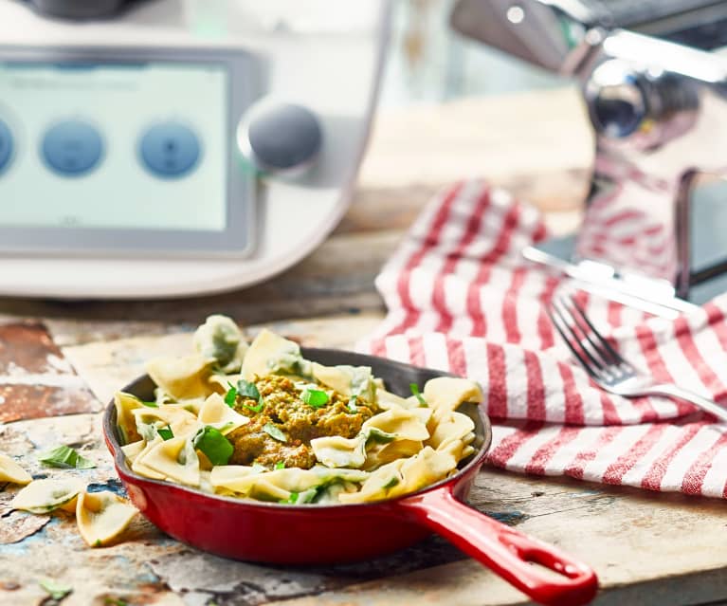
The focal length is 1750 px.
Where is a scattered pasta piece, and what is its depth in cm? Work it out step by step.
Position in the image: (102, 517)
Opposite edges: (78, 525), (133, 505)
Apparent span = sqrt((133 - 78)^2 + (525 - 505)^2) = 59 px
Actual span ≈ 2.9 cm
Distance = focal length * actual span / apparent span = 1750 * 2.9 / 59 = 86.0 cm
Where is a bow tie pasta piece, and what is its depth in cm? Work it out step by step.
Position in the image: (404, 476)
Opposite edges: (339, 500), (453, 457)
Apparent span = sqrt((453 - 339)^2 + (500 - 457)^2) = 122 px
Actual span ≈ 5.8 cm
Distance = focal length * actual span / apparent span = 1750 * 5.8 / 122 = 83.2 cm
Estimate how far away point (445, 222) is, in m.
1.350
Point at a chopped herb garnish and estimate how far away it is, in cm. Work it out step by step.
Position in the image: (65, 459)
Opposite edges: (39, 454), (95, 464)
Apparent span = sqrt((95 - 39)^2 + (464 - 454)^2) = 57 px
Actual span ≈ 3.1 cm
Distance = focal length * actual span / apparent span = 1750 * 3.1 / 57 = 95.2 cm
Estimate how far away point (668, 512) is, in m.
0.922
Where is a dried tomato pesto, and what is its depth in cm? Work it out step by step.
Position in the image: (291, 424)
Opposite edges: (227, 435), (371, 409)
Apparent span = sqrt((371 - 227)^2 + (435 - 409)^2) = 146 px
Actual span ≈ 7.5 cm
Distance = focal length * actual span / apparent span = 1750 * 7.5 / 146 = 89.9 cm
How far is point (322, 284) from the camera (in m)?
1.274
